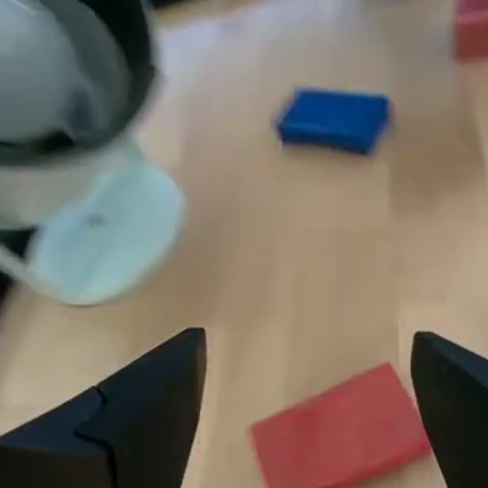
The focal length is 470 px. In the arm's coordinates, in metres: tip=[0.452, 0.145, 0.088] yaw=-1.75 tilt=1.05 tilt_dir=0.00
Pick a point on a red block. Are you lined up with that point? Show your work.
Red block: pixel (341, 437)
Spot straight below the gripper: (360, 452)
Offset right in the picture ≈ -0.006 m
Offset up in the picture ≈ 0.006 m
Picture right, in the arm's axes = (cos(yaw), sin(yaw)) = (cos(-1.75), sin(-1.75)) = (-0.178, -0.984)
Picture up, in the arm's axes = (-sin(yaw), cos(yaw)) = (0.984, -0.178)
Move = offset right × picture right + offset up × picture up = -0.006 × (-0.178, -0.984) + 0.006 × (0.984, -0.178) = (0.007, 0.005) m
Goal = tip + move = (0.452, 0.145) + (0.007, 0.005) = (0.459, 0.150) m
Distance to move = √(0.007² + 0.005²) = 0.009 m
Lined up (within 0.02 m)? 0.009 < 0.02, so yes
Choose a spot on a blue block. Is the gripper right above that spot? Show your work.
Blue block: pixel (336, 119)
Spot straight below the gripper: (360, 452)
Offset right in the picture ≈ 0.012 m, ignoring height (the point only appears left of the landing spot because of the viewpoint)
Offset up in the picture ≈ 0.185 m
Picture right, in the arm's axes = (cos(yaw), sin(yaw)) = (cos(-1.75), sin(-1.75)) = (-0.178, -0.984)
Picture up, in the arm's axes = (-sin(yaw), cos(yaw)) = (0.984, -0.178)
Move = offset right × picture right + offset up × picture up = 0.012 × (-0.178, -0.984) + 0.185 × (0.984, -0.178) = (0.180, -0.045) m
Goal = tip + move = (0.452, 0.145) + (0.180, -0.045) = (0.632, 0.100) m
Distance to move = √(0.180² + (-0.045)²) = 0.186 m
Lined up (within 0.02 m)? 0.186 ≥ 0.02, so no
